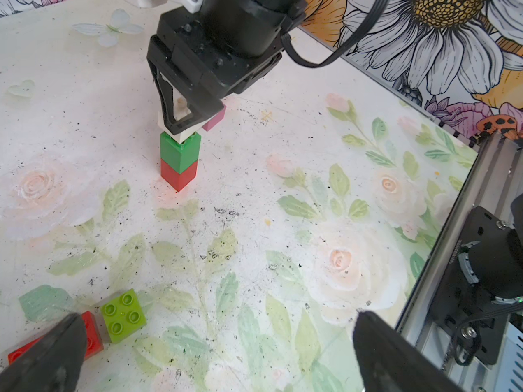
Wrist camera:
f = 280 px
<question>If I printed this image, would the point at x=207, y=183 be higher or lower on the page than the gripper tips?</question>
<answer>Higher.</answer>
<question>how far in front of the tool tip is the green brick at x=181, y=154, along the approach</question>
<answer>21cm.</answer>
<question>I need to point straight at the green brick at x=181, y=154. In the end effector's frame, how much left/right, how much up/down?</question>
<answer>4cm to the left and 3cm down.</answer>
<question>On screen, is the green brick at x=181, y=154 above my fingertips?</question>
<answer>Yes.</answer>
